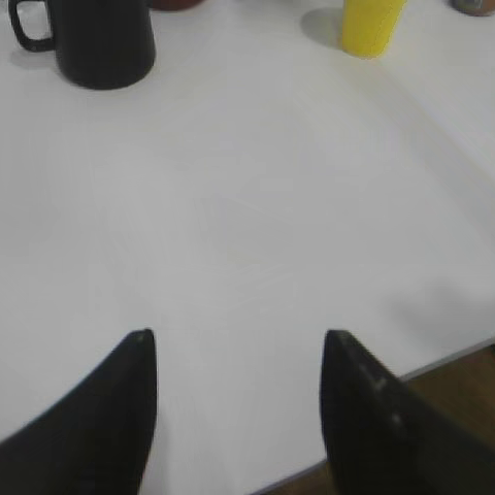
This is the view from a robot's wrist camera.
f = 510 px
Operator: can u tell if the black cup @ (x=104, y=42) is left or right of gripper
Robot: The black cup @ (x=104, y=42)? left.
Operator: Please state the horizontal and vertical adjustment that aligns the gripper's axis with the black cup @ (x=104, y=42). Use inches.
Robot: Go 4.2 in left and 2.6 in up.
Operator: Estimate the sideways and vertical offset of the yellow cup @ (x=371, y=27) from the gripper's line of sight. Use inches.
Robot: 4.9 in right and 3.1 in up, roughly.
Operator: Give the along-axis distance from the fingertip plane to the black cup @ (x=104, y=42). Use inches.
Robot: Approx. 13.8 in.
